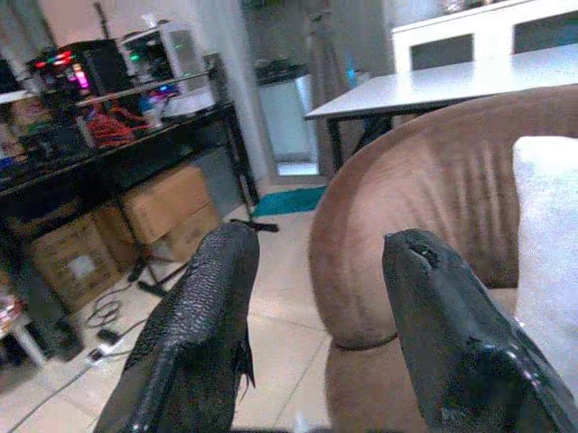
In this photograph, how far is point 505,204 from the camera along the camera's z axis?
0.731 m

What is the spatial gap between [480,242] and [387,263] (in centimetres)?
73.9

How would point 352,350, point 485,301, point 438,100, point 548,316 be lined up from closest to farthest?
point 485,301
point 548,316
point 352,350
point 438,100

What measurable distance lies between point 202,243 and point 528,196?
0.414 metres

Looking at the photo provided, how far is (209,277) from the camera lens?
69mm

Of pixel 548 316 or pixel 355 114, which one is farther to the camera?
pixel 355 114

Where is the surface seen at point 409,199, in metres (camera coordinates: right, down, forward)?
(0.229, -0.032, 0.736)

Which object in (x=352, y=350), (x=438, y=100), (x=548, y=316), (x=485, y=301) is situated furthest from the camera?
(x=438, y=100)

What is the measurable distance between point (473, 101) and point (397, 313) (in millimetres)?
861

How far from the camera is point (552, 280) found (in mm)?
377

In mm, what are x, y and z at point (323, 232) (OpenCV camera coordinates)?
(54, 31, 688)

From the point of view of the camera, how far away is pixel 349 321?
670 millimetres

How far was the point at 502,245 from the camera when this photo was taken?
742mm

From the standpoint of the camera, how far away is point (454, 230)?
0.755 metres

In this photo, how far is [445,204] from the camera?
0.752 meters

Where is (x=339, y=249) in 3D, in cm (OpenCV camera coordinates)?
(8.0, 6.1, 66.4)

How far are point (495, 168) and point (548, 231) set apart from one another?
400mm

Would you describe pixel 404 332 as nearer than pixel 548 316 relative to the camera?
Yes

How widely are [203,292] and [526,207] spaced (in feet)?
1.408

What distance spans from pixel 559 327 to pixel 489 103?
1.858 ft

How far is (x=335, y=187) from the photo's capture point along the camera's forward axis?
0.750m

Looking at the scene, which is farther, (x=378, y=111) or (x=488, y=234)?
(x=378, y=111)

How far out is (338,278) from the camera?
65.7 cm
